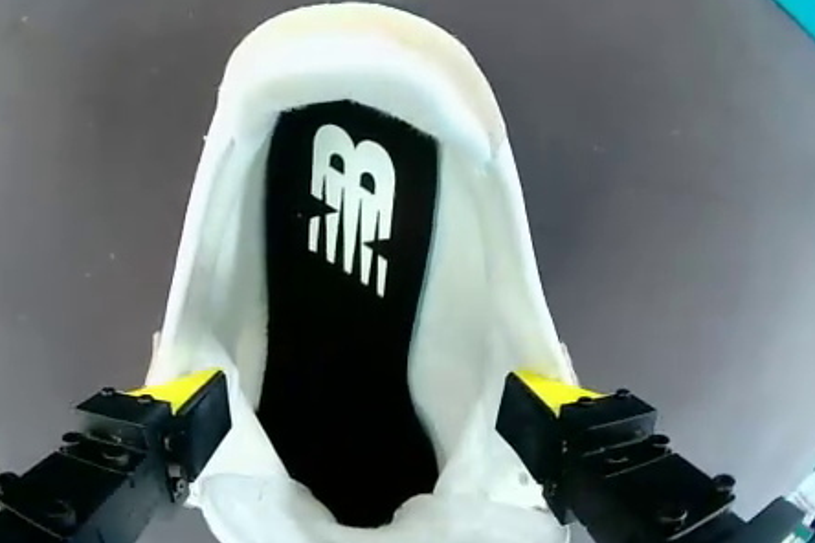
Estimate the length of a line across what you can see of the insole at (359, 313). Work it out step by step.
True size: about 5.6 cm
Edges: (271, 313), (416, 314)
Size in the image = sqrt((416 - 271)^2 + (314 - 313)^2) = 145 px
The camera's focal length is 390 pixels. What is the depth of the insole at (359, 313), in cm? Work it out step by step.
Depth = focal length * true size / size in the image = 390 * 5.6 / 145 = 15.1 cm
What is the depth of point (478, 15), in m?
0.154
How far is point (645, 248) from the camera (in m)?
0.169
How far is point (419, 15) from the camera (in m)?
0.156
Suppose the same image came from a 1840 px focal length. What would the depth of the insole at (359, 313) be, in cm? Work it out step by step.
Depth = focal length * true size / size in the image = 1840 * 5.6 / 145 = 71.1 cm
